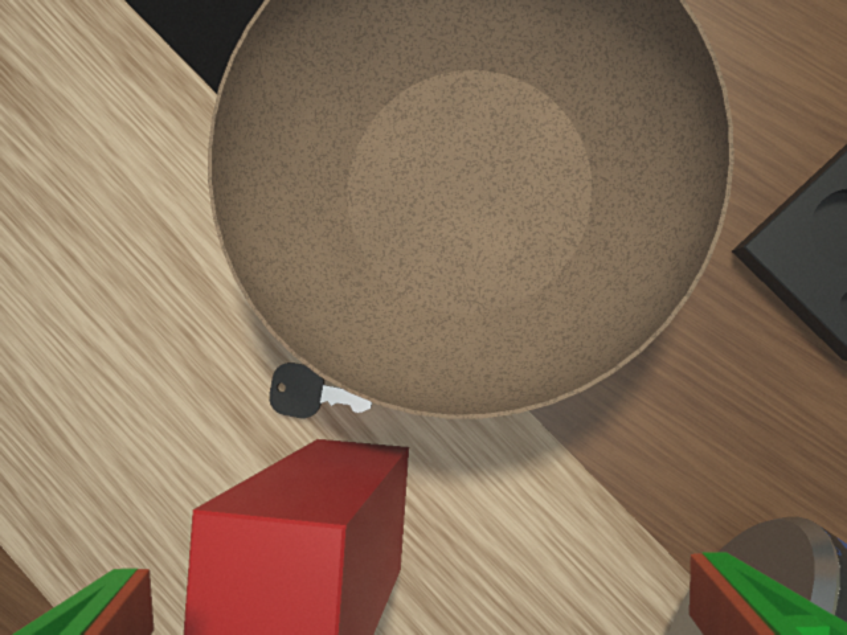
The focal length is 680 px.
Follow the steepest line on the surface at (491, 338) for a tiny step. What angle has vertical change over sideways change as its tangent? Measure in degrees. Approximately 45 deg
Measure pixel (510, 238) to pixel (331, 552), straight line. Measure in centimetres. Approximately 15.7 cm
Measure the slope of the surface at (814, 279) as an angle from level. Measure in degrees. Approximately 0 deg
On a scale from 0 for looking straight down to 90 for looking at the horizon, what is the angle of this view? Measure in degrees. Approximately 7 deg
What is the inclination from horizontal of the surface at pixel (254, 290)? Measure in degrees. Approximately 80 deg
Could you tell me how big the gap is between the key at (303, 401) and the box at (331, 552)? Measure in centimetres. Approximately 0.9 cm
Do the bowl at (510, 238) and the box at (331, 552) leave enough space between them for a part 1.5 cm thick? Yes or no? Yes
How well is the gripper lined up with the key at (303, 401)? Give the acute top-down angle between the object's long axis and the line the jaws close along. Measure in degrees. Approximately 12 deg
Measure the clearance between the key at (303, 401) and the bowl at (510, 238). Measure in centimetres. Approximately 3.0 cm
